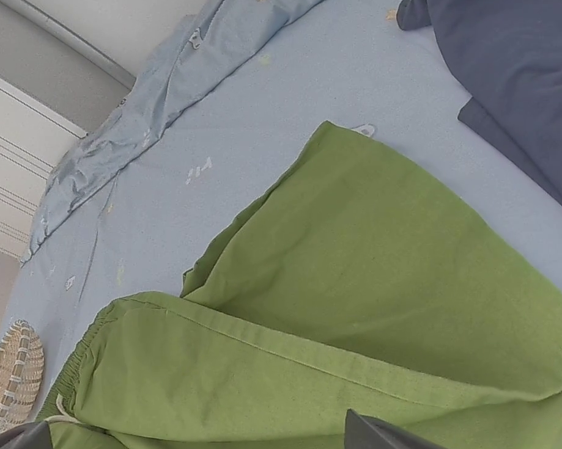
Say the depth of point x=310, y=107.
364 millimeters
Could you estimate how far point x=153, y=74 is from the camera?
705 millimeters
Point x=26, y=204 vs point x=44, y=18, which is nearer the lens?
Point x=44, y=18
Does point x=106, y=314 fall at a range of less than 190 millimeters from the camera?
Nope
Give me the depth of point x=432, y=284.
186 millimeters
